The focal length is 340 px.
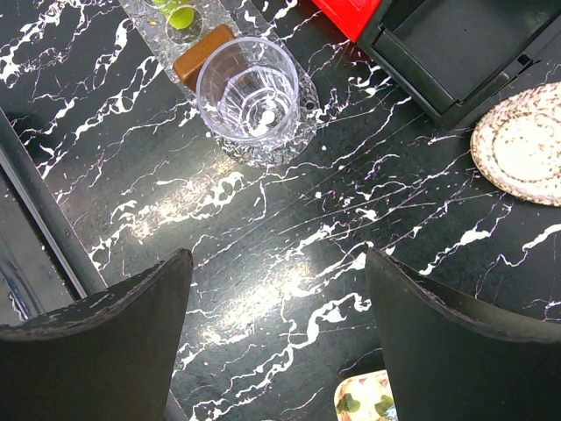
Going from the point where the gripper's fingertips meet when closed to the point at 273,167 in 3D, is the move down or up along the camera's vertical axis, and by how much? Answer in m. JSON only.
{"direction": "up", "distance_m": 0.068}

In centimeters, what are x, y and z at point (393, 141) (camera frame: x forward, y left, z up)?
(34.4, -11.0, 7.3)

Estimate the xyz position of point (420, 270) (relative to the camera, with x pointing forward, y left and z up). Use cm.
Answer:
(33.9, -13.5, -5.6)

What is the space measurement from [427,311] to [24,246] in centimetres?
47.1

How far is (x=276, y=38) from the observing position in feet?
1.19

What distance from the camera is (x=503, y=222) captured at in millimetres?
327

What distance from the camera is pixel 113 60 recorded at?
1.287 feet

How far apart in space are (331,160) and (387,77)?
0.10m

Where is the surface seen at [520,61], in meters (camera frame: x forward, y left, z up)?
(0.256, -0.178, 0.115)

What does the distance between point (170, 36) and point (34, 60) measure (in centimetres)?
21.7

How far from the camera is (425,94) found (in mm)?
306

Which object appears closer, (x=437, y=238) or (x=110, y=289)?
(x=110, y=289)

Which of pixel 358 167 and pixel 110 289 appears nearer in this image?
pixel 110 289

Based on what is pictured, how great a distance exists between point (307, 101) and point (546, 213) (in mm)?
255

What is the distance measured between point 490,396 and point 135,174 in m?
0.39

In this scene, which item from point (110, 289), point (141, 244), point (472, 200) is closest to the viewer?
point (110, 289)

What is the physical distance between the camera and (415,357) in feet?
0.31

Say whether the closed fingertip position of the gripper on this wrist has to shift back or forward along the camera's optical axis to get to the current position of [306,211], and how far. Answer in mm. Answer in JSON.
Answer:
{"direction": "forward", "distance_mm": 208}

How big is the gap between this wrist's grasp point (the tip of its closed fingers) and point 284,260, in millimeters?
212

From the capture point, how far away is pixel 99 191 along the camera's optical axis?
394 millimetres

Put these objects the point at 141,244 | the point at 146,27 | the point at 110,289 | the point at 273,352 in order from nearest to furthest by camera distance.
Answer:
the point at 110,289, the point at 146,27, the point at 273,352, the point at 141,244

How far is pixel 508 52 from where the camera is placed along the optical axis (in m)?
0.33

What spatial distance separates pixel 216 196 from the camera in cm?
37.2

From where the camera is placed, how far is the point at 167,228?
14.97 inches

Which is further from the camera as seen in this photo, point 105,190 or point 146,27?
point 105,190

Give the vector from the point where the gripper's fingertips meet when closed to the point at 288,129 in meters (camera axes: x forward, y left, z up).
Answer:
(0.190, -0.007, 0.103)
